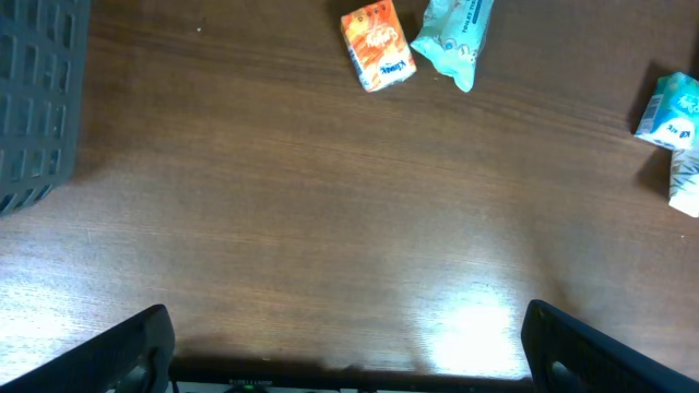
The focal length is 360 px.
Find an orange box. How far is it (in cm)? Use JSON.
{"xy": [369, 26], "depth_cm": 33.9}
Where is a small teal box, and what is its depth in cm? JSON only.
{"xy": [671, 116], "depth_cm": 39.4}
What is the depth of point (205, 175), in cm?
36.1
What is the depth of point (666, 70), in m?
0.43
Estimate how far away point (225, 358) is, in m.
0.39
